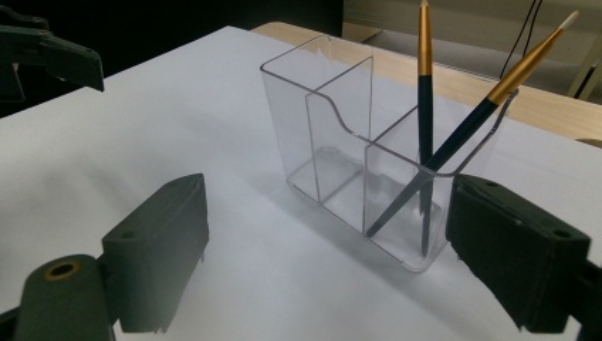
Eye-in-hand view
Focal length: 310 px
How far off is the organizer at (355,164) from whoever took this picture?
Around 16.9 centimeters.
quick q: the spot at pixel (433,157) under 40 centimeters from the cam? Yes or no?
yes
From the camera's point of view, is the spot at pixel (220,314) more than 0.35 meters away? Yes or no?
no
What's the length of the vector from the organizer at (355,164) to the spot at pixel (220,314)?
Close to 12.0 centimeters.
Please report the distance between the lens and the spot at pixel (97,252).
Somewhere near 22.8 centimeters.
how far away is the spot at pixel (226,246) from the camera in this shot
Its depth is about 21.9 centimeters.
